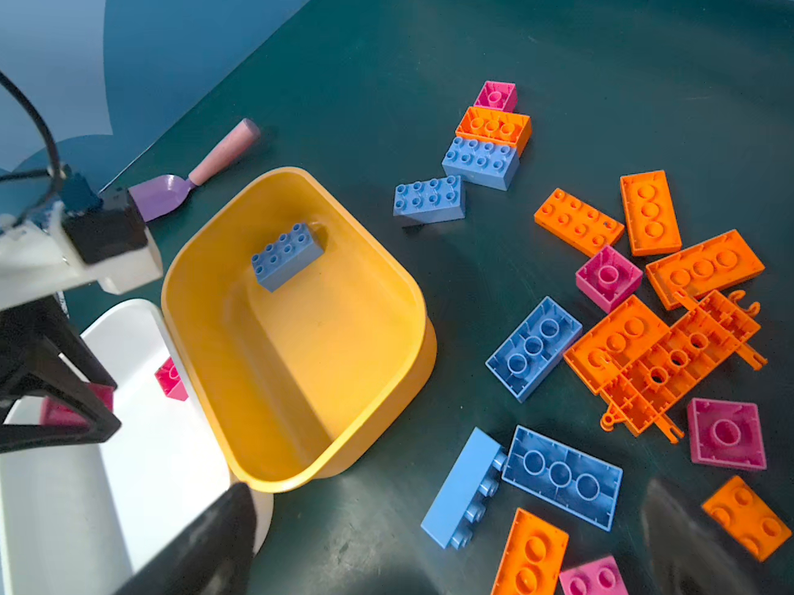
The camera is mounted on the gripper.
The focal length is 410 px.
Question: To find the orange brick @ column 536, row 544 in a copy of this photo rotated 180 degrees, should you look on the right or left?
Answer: left

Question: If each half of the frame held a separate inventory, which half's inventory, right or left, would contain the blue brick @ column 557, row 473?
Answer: right

